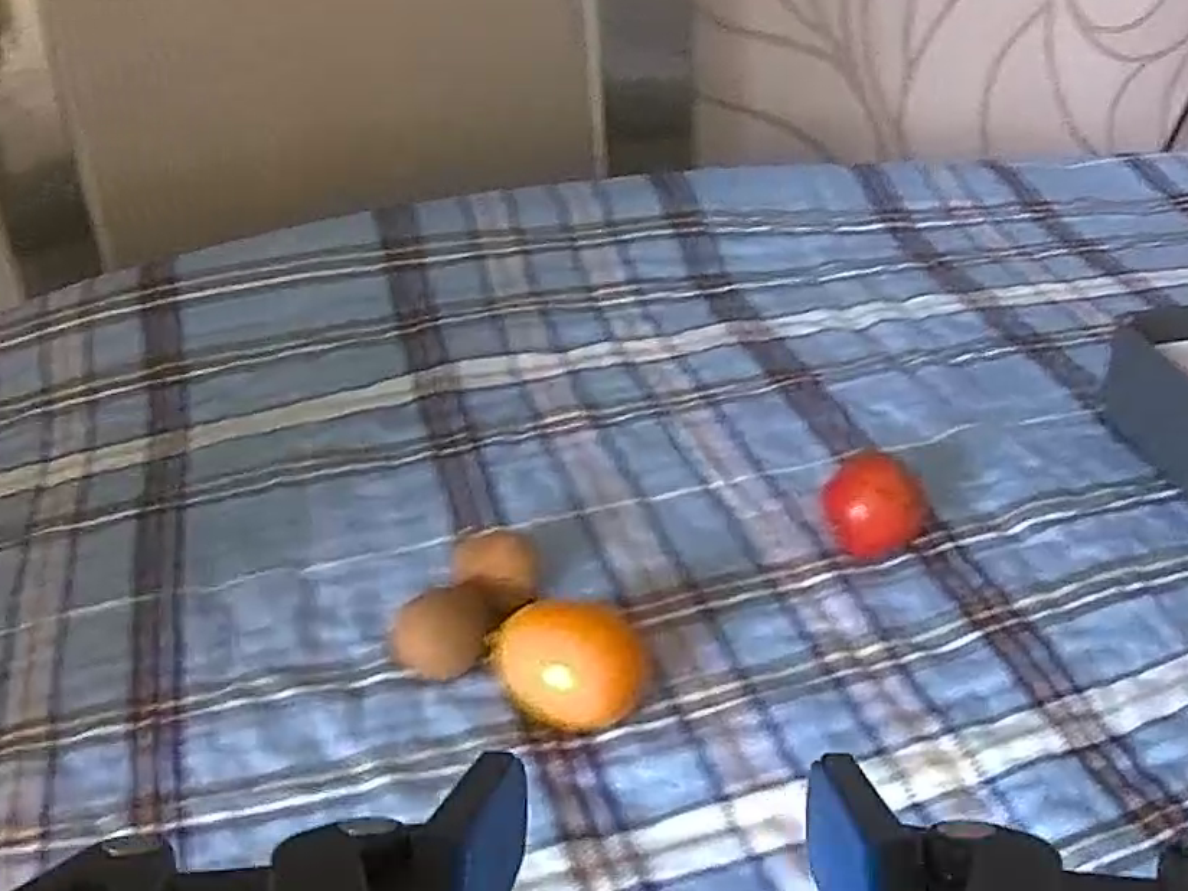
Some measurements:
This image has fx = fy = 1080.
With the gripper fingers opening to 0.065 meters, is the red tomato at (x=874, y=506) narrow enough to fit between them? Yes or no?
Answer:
yes
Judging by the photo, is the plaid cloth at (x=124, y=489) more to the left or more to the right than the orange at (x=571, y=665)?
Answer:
left
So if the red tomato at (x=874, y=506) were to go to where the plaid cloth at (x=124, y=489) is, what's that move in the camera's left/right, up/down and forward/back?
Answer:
left by 0.256 meters, then up by 0.008 meters, then forward by 0.049 meters
